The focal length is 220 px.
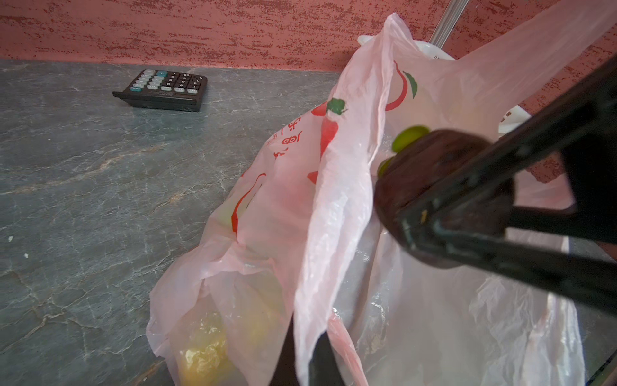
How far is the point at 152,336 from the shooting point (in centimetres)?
19.6

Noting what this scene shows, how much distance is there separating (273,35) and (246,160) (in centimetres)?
35.4

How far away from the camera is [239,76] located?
513 mm

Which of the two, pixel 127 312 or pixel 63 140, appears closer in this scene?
pixel 127 312

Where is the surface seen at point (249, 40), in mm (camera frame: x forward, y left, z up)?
(521, 137, 339)

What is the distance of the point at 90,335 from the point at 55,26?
1.722 ft

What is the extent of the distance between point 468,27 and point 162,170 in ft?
2.784

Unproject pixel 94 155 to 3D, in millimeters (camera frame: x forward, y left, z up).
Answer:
(310, 303, 48)

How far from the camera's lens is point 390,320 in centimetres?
25.1

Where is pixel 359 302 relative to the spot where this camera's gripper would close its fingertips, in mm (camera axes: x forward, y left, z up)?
(166, -65, -73)

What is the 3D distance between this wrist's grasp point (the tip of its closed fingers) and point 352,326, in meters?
0.182

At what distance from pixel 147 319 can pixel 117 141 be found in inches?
10.24

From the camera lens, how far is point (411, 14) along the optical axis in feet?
2.016

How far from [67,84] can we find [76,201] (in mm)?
259

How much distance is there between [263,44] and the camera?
53.9 cm

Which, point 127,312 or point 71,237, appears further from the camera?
point 71,237

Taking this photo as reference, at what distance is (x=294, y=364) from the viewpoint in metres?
0.064

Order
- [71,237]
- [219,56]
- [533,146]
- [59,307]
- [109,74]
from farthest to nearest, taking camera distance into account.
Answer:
1. [219,56]
2. [109,74]
3. [71,237]
4. [59,307]
5. [533,146]

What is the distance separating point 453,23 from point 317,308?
888 millimetres

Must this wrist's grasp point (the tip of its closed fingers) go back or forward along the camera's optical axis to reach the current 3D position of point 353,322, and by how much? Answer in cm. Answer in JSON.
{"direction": "forward", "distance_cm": 15.2}

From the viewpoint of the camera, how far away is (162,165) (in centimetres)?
32.3

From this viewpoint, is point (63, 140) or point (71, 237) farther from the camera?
point (63, 140)

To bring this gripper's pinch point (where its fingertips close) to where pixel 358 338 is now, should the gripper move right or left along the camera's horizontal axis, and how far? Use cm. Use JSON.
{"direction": "right", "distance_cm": 5.8}

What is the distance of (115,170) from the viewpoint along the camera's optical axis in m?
0.303

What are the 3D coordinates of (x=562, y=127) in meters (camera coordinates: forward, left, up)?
(0.061, -0.073, 0.017)

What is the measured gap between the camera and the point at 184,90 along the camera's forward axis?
0.397m

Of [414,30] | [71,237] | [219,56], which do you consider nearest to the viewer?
[71,237]
